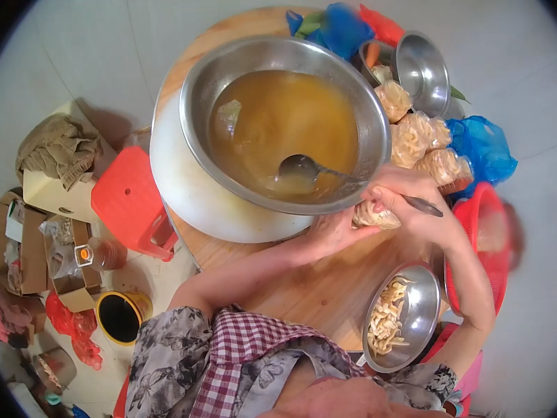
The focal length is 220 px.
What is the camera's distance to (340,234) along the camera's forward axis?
0.359 m

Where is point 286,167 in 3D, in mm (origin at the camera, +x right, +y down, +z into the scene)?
(13, -69, 358)

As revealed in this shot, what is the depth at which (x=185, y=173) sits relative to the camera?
361 mm

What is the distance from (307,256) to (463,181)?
52.9 cm

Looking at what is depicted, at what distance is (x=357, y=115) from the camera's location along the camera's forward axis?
16.77 inches

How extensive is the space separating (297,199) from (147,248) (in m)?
0.596

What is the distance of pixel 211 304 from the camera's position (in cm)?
31.8

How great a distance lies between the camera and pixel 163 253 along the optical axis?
85.4 cm

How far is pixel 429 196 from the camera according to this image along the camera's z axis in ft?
0.606

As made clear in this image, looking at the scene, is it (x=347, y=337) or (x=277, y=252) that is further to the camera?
(x=347, y=337)

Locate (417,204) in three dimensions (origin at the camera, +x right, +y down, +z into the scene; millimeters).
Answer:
(153, -6, 201)

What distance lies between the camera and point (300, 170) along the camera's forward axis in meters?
0.364

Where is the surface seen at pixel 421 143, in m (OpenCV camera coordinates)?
(0.316, -0.148, 0.386)

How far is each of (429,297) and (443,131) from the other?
0.459 m

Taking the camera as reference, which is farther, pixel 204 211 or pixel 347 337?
pixel 347 337

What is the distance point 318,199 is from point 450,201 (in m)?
0.569

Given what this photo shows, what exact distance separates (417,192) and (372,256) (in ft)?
1.033

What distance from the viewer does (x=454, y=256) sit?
201 mm

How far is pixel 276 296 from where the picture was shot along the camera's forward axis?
39.7 cm

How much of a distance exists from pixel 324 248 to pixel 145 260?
1012 millimetres

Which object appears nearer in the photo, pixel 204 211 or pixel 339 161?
pixel 204 211
